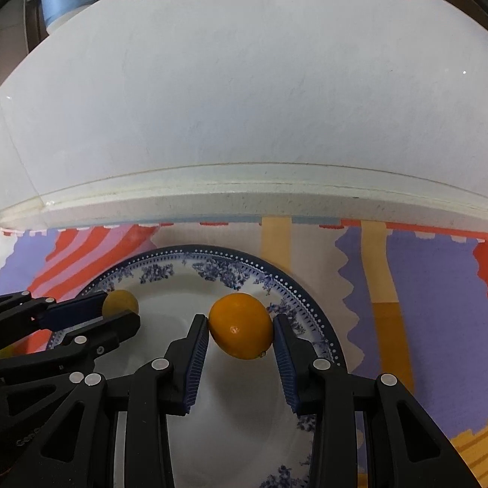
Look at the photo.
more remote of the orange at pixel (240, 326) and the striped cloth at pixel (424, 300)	the striped cloth
